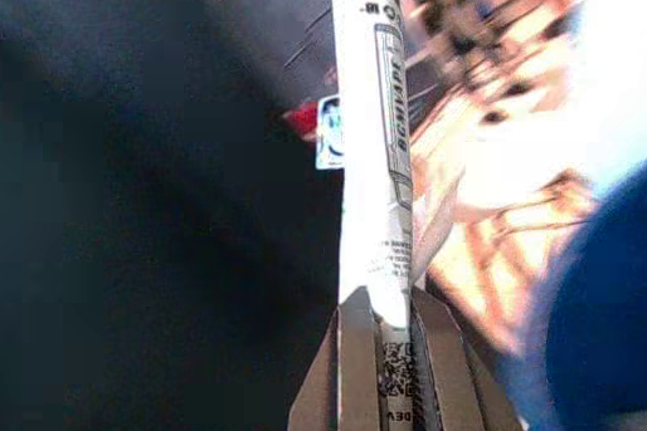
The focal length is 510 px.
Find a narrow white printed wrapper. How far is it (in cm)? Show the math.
Position in the image: (376, 204)
Opposite edges: (341, 243), (410, 241)
Size in pixels = √((410 − 341)² + (243 − 241)²) = 69 px
True size ≈ 1.5 cm
Depth = focal length × true size ÷ size in pixels = 510 × 1.5 ÷ 69 = 11.1 cm
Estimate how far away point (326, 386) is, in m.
0.077
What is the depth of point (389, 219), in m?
0.109
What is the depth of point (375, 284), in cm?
10.2
